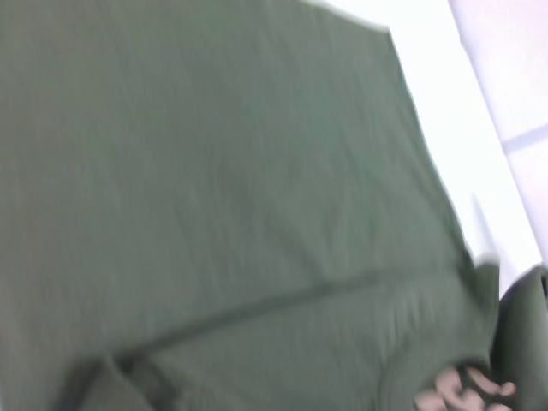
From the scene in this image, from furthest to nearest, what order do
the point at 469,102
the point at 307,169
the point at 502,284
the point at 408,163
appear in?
the point at 469,102
the point at 502,284
the point at 408,163
the point at 307,169

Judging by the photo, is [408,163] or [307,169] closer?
[307,169]

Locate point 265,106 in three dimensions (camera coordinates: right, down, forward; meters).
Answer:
(-0.002, -0.073, 0.369)

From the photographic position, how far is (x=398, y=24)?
65.8 centimetres

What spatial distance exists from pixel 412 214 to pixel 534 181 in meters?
0.469

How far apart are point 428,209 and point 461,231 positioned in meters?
0.074

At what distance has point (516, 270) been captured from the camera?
72.2 cm

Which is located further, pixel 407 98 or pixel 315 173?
pixel 407 98

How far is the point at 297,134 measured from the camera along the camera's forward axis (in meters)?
0.391

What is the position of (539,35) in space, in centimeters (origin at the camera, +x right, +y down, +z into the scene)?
(43.3, -27.8, 84.2)

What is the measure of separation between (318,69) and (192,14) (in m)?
0.147

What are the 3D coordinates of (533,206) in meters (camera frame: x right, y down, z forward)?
(0.439, -0.004, 0.870)

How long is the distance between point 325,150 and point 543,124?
0.595 m

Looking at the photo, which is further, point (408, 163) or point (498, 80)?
point (498, 80)

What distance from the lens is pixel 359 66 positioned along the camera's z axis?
52.1cm

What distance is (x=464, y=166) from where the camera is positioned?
689 millimetres

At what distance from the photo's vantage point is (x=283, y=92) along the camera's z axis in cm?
39.4

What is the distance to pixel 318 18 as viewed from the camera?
18.99 inches

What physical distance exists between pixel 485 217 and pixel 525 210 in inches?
9.32

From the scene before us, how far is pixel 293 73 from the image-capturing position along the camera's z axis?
1.358 feet

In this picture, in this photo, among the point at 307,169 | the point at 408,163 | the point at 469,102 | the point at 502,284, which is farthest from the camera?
the point at 469,102

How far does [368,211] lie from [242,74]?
161 mm

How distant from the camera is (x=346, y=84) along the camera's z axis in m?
0.483
